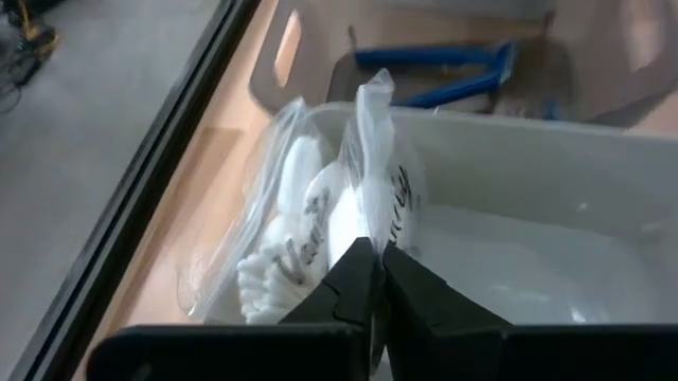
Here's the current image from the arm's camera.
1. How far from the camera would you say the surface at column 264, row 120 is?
roughly 28.3 centimetres
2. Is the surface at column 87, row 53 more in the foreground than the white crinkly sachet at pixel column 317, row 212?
nope
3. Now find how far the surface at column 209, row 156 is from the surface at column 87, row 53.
roughly 247.7 centimetres
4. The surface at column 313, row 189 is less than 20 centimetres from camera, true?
yep
